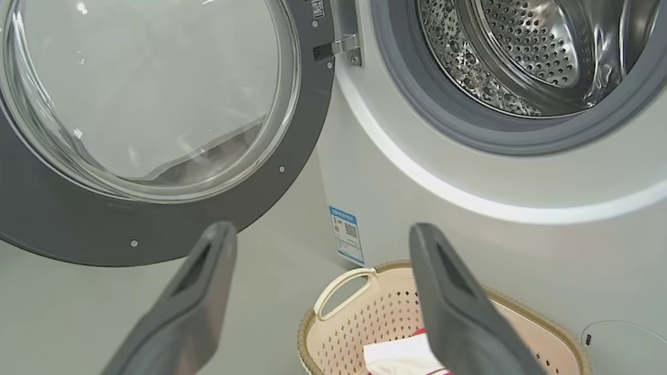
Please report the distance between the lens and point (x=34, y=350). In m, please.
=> approximately 0.787 m
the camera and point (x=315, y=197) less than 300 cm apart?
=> yep
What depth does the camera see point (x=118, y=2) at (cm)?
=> approximately 43.3 cm
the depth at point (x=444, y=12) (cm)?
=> approximately 54.9 cm
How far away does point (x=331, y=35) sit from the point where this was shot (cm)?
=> approximately 59.1 cm
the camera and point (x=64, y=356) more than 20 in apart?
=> yep
